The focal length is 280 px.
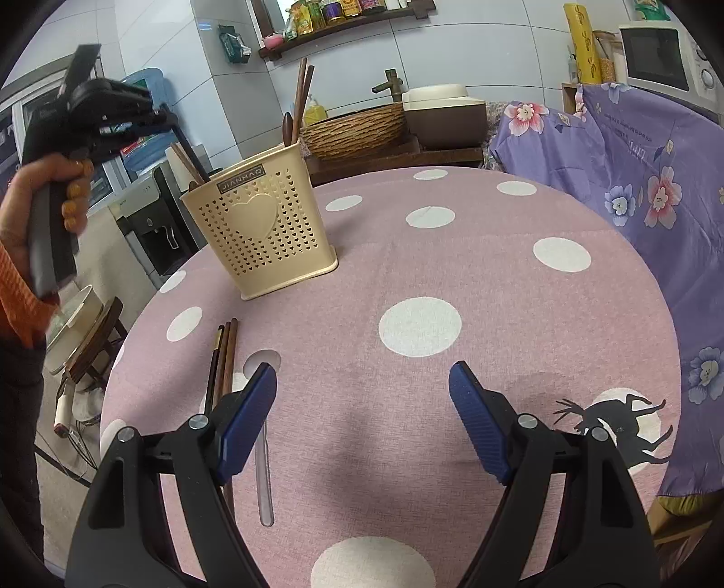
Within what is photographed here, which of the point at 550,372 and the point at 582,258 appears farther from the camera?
the point at 582,258

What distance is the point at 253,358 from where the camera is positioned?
0.251 m

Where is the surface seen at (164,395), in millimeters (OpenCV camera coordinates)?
(-221, 116, 237)

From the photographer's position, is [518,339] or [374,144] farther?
[374,144]

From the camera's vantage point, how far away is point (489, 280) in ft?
0.825

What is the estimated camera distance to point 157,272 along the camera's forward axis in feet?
3.115

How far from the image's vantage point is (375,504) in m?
0.130

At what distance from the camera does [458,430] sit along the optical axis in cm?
15.5

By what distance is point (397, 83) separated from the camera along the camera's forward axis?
0.855 m

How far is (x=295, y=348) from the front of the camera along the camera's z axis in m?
0.249

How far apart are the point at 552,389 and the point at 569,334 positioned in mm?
55

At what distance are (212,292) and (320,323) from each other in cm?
22.0

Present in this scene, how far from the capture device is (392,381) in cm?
19.8

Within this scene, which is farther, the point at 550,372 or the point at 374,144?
the point at 374,144

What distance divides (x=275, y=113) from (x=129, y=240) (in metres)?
0.844

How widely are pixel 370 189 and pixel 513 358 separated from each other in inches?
17.31

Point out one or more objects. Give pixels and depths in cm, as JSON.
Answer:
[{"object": "round table", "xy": [498, 280], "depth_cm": 24.8}, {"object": "cream utensil basket", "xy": [262, 235], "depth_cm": 28.8}]

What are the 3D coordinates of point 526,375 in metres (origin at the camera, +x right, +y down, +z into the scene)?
(0.116, 0.060, 0.167)
